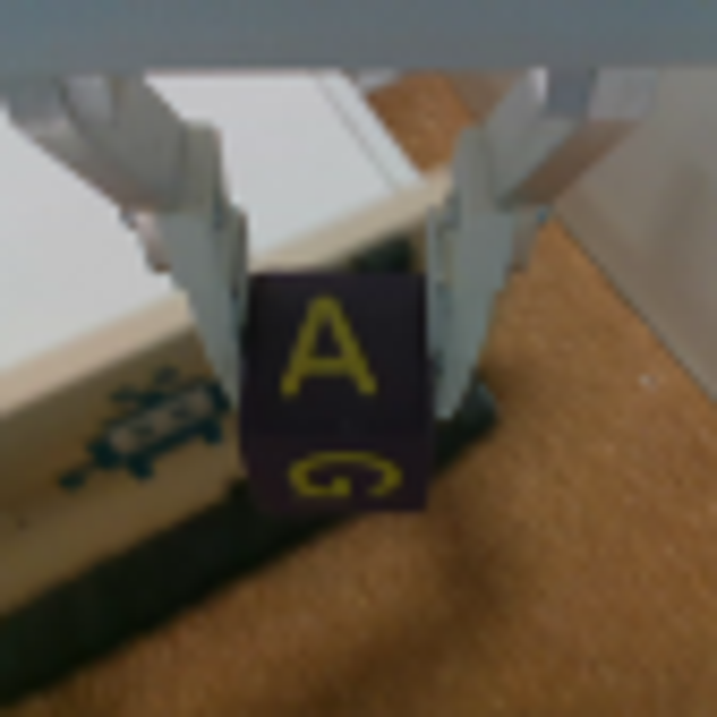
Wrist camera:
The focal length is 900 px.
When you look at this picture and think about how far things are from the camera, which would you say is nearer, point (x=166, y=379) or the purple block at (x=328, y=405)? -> The purple block at (x=328, y=405).
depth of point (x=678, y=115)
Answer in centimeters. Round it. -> 44 cm.
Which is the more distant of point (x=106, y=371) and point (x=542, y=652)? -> Point (x=542, y=652).
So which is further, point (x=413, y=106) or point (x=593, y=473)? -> Point (x=413, y=106).
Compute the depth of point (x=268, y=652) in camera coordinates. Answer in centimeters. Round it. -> 49 cm.
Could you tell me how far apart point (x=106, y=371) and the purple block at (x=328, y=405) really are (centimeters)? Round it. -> 19 cm.
